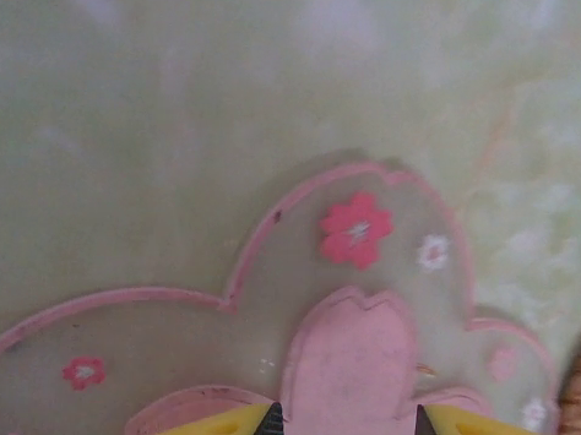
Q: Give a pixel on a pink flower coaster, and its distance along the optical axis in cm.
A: (x=354, y=228), 11.4 centimeters
